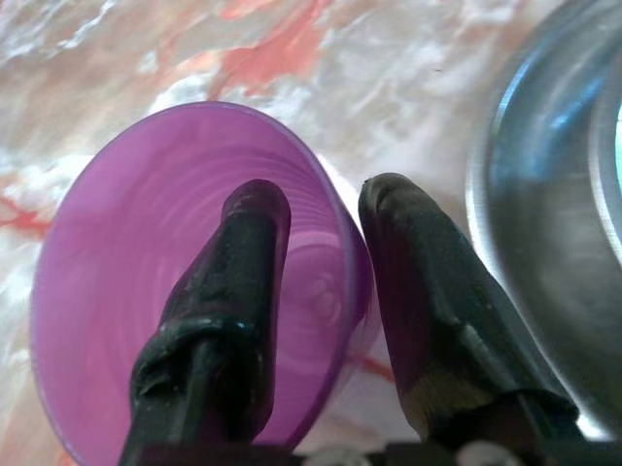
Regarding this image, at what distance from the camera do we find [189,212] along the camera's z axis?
0.462 ft

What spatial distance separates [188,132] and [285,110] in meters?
0.085

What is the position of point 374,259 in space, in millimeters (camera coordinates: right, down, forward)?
(15, 7, 89)

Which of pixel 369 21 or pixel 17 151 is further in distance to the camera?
pixel 17 151

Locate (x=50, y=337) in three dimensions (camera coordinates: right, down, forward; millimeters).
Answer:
(-76, 31, 114)

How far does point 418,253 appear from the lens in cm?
6.6

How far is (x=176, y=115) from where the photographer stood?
0.386ft

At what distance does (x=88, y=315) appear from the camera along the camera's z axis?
4.93 inches

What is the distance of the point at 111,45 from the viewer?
27.9 cm

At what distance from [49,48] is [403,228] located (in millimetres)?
353

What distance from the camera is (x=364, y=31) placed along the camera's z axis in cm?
20.1

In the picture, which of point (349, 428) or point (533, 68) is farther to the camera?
point (533, 68)

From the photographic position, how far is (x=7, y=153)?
0.264 meters

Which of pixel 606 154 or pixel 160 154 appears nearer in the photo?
pixel 606 154

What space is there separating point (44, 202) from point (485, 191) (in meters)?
0.239

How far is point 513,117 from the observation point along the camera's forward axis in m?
0.133

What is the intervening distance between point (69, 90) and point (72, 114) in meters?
0.026

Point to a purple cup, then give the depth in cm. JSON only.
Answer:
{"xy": [126, 252], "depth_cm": 13.5}
